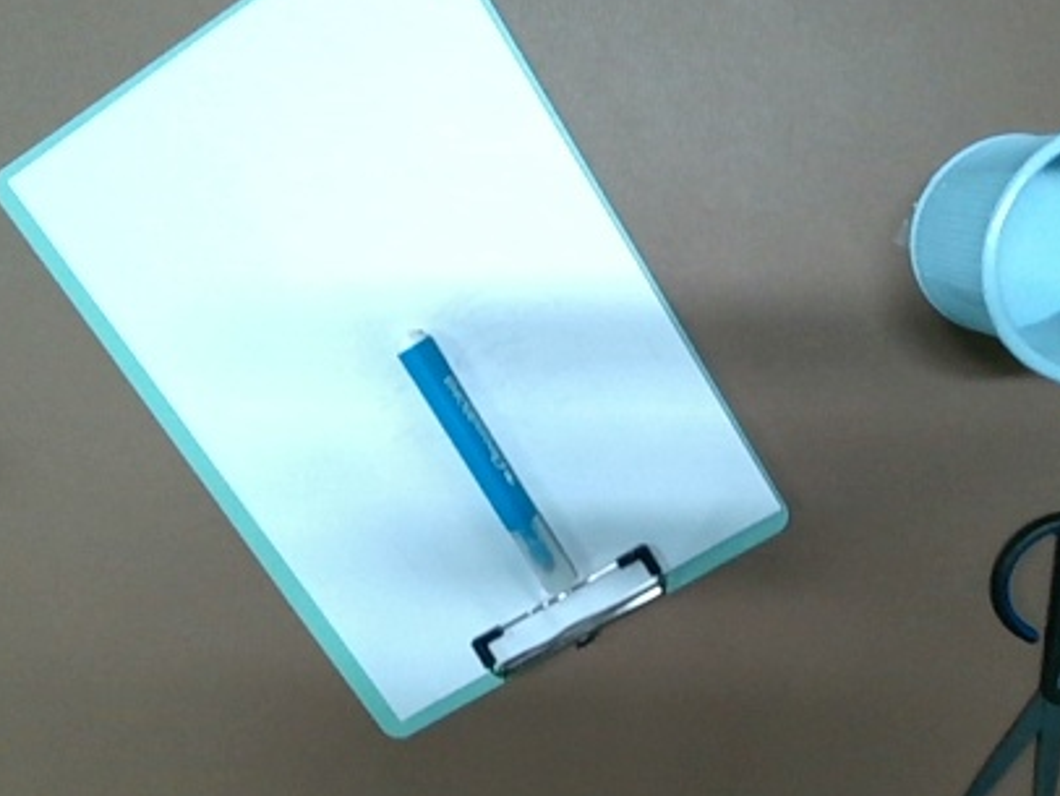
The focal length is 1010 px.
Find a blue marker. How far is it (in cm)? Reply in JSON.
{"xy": [434, 379], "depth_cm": 43.2}
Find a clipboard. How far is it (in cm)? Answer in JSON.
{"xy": [343, 170], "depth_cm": 42.4}
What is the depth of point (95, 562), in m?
0.474
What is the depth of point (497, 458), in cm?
44.5
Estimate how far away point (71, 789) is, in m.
0.506
